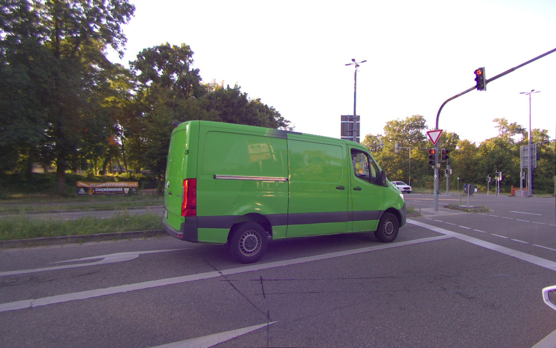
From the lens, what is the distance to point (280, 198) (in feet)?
17.2

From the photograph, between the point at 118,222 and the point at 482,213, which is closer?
the point at 118,222

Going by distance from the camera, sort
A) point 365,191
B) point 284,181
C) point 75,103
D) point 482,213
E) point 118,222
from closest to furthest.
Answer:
point 284,181, point 365,191, point 118,222, point 482,213, point 75,103

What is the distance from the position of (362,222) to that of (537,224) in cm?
749

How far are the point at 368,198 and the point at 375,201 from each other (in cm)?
25

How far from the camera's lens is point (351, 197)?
6207mm

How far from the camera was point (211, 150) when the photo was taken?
4.64 m

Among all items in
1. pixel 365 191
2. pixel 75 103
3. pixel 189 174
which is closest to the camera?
pixel 189 174

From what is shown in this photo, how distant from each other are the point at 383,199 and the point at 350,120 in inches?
1071

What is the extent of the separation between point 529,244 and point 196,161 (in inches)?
300

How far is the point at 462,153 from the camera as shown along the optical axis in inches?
2568

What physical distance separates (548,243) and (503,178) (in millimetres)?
65269

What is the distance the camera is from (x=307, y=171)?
221 inches

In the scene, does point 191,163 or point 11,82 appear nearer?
point 191,163

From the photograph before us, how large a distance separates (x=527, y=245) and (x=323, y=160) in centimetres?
509

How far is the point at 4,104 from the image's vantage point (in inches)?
594

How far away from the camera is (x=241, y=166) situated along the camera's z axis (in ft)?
16.1

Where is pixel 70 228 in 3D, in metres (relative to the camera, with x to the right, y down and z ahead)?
(-4.71, 1.13, 6.40)

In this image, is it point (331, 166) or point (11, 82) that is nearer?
point (331, 166)

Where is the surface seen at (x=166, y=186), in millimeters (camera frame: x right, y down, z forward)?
(-1975, 167, 4963)

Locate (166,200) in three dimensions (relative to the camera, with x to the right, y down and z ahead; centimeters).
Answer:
(-200, 40, 501)

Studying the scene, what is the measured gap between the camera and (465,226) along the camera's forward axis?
9044 millimetres

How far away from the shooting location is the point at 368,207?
6456 mm
